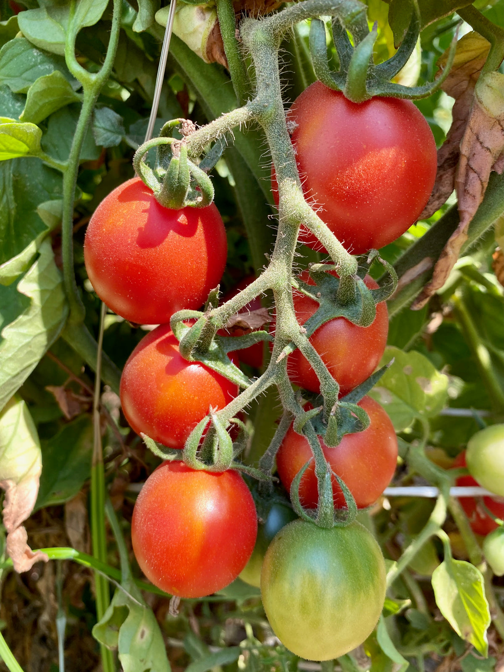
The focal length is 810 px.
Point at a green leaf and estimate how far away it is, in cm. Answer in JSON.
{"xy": [463, 601], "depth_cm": 20.4}
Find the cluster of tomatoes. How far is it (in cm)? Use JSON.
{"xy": [181, 392], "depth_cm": 16.6}
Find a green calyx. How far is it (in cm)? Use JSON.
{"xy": [174, 170], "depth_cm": 15.2}
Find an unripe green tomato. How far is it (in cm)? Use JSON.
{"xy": [322, 587], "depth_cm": 16.2}
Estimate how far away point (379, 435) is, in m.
0.177
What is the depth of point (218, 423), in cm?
15.9
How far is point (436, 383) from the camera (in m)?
0.228
